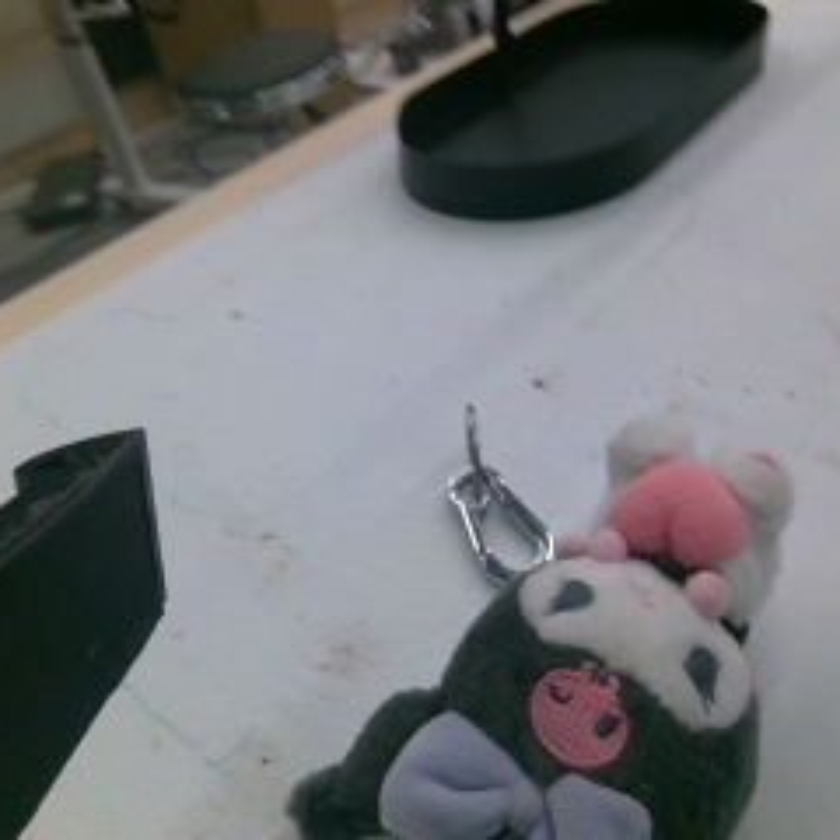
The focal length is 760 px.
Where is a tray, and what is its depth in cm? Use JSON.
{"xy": [554, 120], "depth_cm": 46.9}
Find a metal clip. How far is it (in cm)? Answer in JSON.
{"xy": [477, 488], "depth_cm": 25.1}
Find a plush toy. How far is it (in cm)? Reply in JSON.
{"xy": [582, 736], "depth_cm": 14.1}
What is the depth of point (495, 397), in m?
0.287
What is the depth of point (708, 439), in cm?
25.5
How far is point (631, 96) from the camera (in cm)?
48.0
